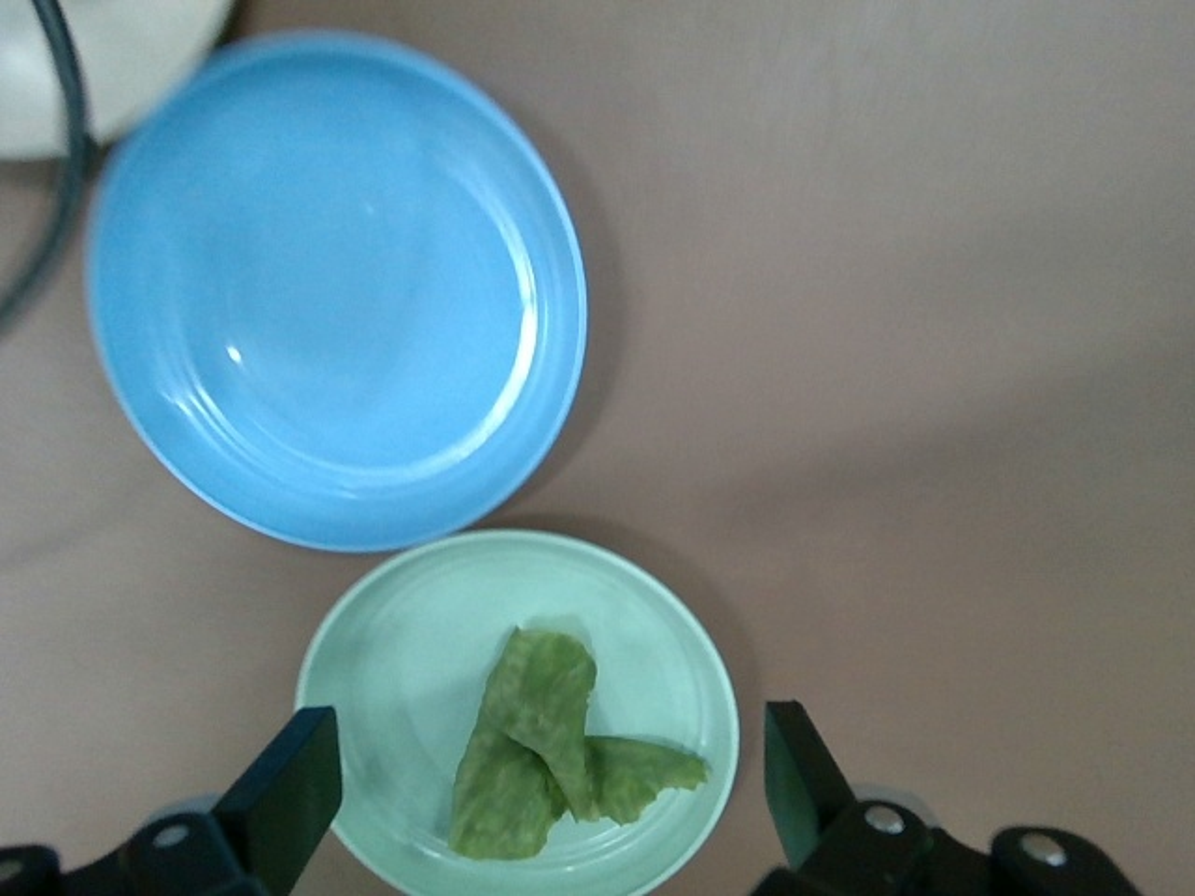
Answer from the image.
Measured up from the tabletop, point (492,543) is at 16 mm.
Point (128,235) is 19 mm above the tabletop.
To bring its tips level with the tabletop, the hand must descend 151 mm.
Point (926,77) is 0 mm above the tabletop.
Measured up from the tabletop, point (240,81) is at 19 mm.
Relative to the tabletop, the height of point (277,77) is 17 mm.
